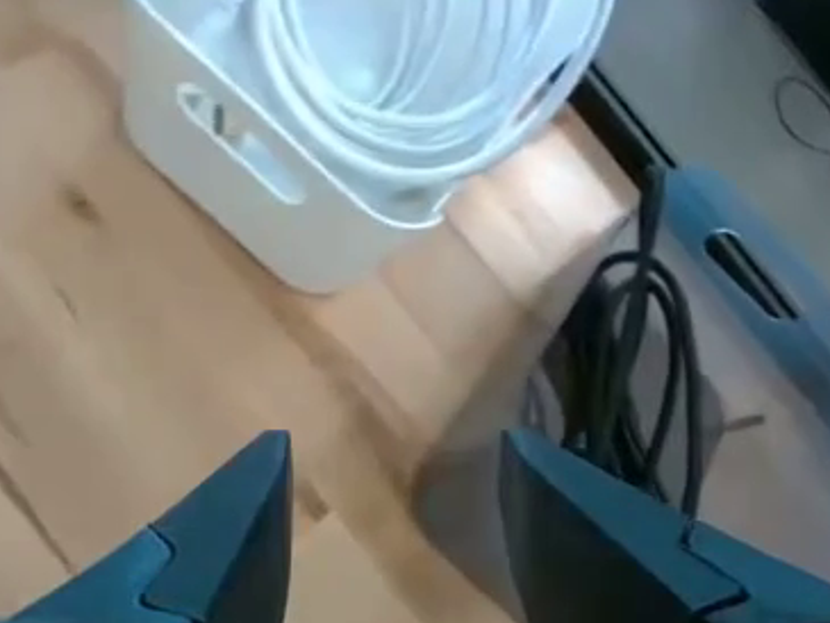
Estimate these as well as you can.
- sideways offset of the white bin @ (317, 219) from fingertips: 1.9 centimetres to the left
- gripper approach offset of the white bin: 16.9 centimetres
